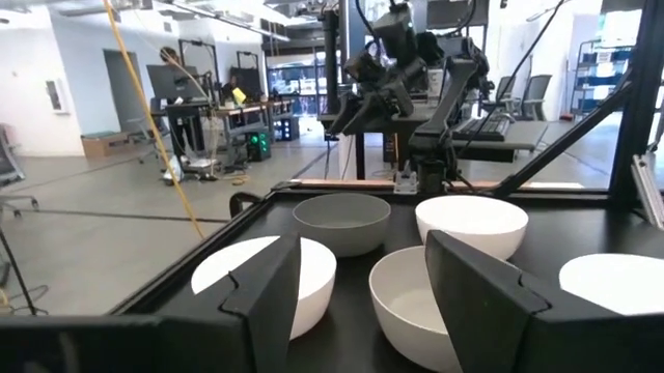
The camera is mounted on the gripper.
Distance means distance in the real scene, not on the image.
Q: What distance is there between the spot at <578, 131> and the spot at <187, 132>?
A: 4.61 m
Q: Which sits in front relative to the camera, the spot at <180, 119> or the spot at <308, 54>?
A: the spot at <180, 119>
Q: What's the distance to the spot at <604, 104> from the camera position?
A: 0.63 m
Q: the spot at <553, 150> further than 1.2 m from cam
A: no
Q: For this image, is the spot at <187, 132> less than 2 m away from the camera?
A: no
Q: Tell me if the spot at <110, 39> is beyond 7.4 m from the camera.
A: no
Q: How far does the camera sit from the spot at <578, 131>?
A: 0.65 m
